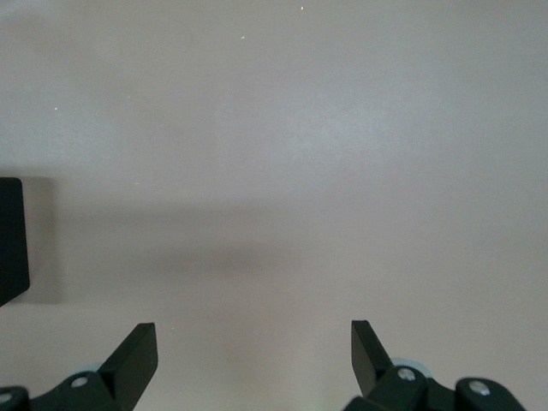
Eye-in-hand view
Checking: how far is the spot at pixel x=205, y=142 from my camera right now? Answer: Close to 60.9cm.
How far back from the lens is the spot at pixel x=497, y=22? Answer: 56.1cm from the camera.
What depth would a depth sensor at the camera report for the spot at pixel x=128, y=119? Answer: It's roughly 60.9cm from the lens.
